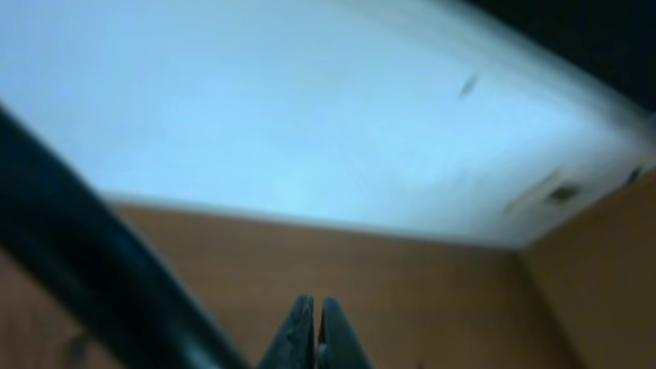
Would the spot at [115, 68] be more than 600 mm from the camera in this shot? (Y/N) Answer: N
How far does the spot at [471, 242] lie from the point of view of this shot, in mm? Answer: 858
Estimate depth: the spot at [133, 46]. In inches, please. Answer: 13.6
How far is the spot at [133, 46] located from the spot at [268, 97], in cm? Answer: 14.6
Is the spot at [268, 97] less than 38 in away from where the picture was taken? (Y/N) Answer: Y
